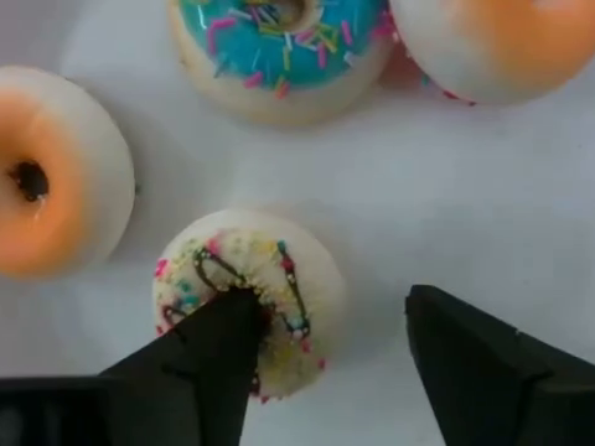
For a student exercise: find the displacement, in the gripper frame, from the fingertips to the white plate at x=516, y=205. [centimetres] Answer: Right by 4.5 cm / up by 2.6 cm / forward by 0.1 cm.
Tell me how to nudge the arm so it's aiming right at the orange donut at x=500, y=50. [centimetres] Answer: Right by 2.5 cm / up by 6.1 cm.
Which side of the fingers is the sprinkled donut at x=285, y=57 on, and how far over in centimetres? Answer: Left by 1.3 cm.
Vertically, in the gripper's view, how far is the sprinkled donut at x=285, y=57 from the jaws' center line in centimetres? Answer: Up by 6.0 cm.
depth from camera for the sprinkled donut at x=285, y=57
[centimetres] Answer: 8.2 cm.
